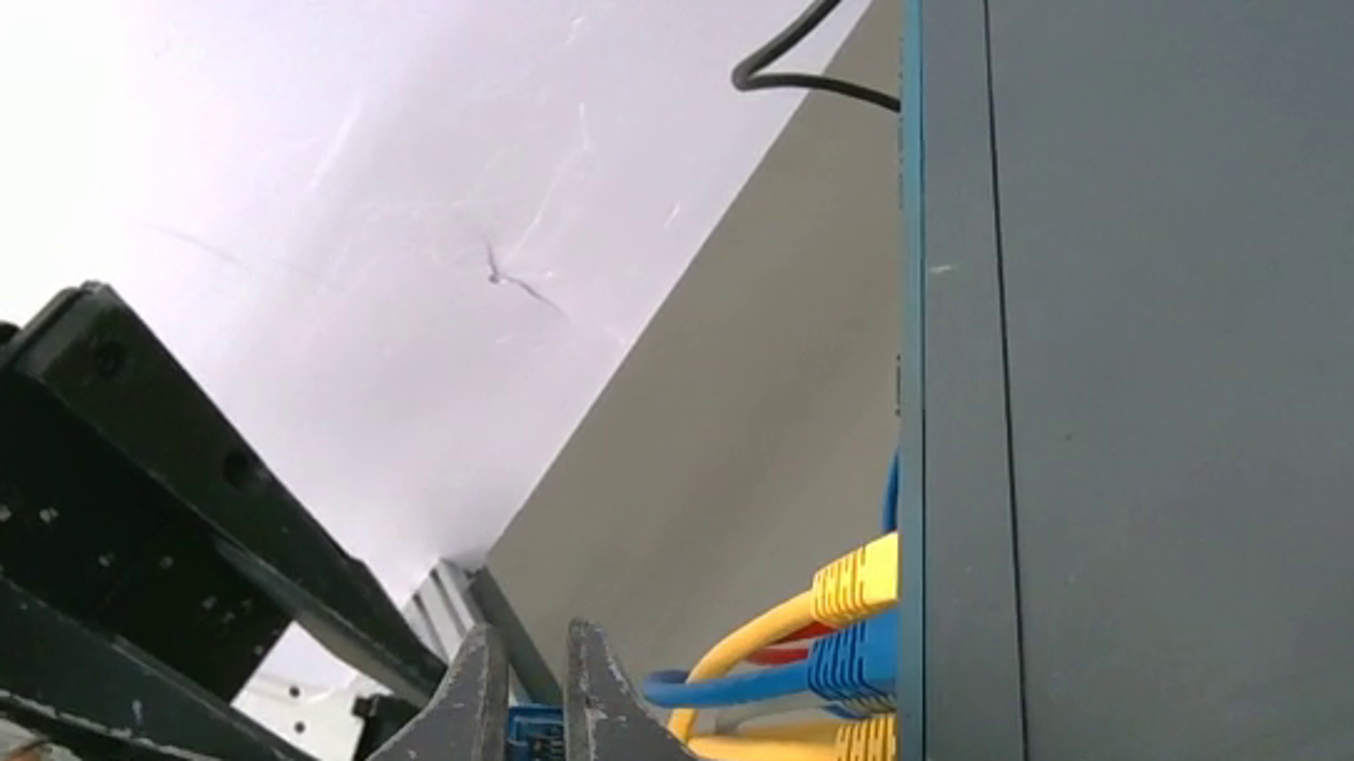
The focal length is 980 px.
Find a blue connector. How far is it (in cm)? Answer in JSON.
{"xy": [854, 659], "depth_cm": 17.2}
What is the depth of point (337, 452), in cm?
88.4
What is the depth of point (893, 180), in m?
0.677
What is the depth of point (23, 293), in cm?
74.3
